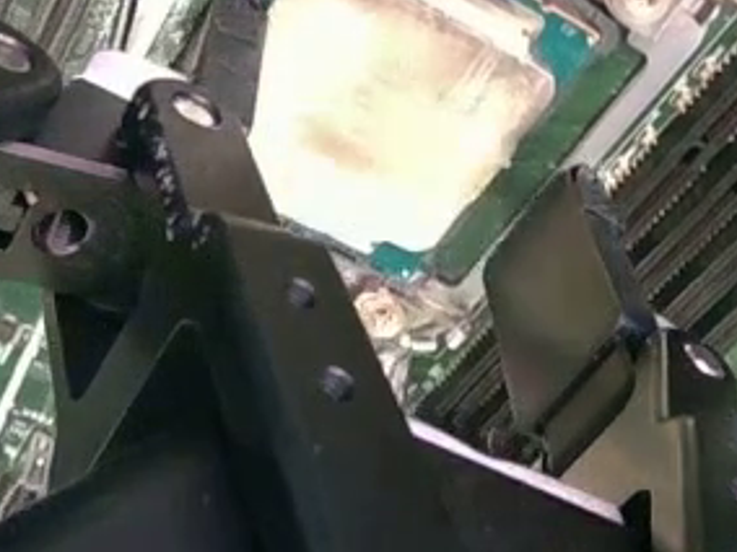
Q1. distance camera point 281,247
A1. around 3.6 in

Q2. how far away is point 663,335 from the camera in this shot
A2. around 4.8 in

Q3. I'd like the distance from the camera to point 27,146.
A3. around 3.8 in

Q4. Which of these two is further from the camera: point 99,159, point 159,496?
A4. point 99,159

